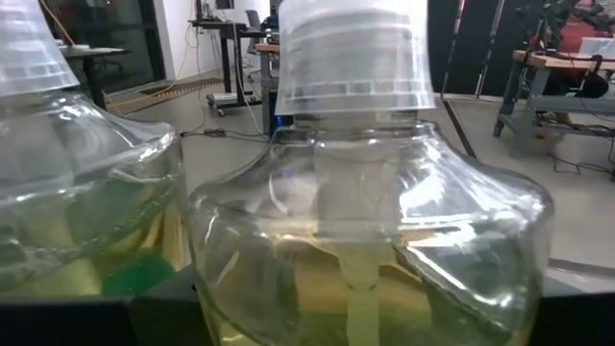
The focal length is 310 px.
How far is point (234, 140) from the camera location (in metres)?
2.868

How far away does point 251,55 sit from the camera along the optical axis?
11.986 ft

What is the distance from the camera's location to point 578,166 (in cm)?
259.7

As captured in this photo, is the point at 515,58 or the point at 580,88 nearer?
the point at 580,88

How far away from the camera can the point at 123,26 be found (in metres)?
4.046

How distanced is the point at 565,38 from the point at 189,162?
325.9 centimetres

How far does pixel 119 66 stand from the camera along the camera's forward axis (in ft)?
13.384

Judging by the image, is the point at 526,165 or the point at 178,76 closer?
the point at 526,165

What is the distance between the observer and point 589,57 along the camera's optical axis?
2335 millimetres

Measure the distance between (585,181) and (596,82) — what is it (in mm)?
827

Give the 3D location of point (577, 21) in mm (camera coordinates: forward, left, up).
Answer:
(2545, -2163, 1242)

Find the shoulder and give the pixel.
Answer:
(223, 280)

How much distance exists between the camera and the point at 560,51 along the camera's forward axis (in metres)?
2.599

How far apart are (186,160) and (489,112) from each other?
3.547m

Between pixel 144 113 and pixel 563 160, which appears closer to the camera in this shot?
pixel 563 160

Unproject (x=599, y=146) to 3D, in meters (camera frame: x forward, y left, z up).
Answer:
(2.909, -2.683, 0.244)

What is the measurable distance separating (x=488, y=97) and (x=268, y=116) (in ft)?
10.596

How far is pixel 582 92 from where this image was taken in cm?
254.0
